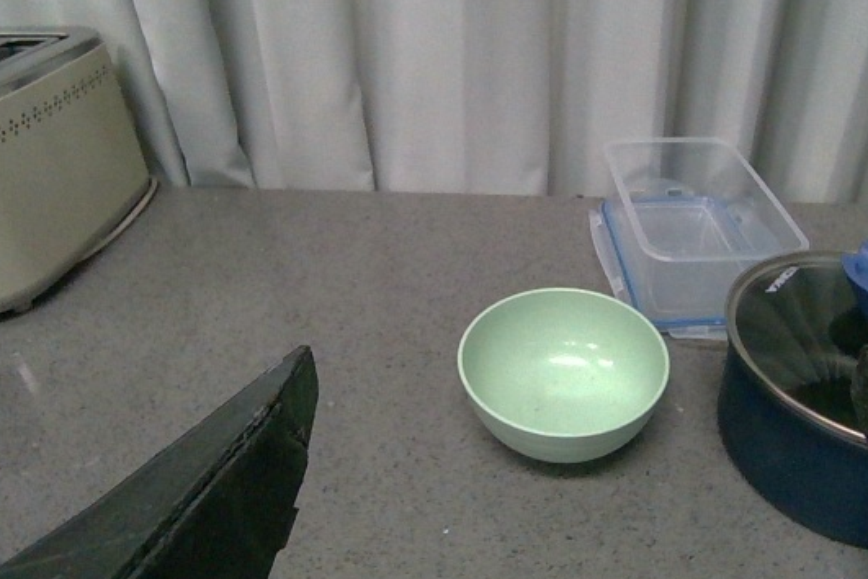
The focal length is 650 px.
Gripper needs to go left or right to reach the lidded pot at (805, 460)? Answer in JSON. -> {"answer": "right"}
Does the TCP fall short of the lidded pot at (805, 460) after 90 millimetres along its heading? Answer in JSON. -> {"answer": true}
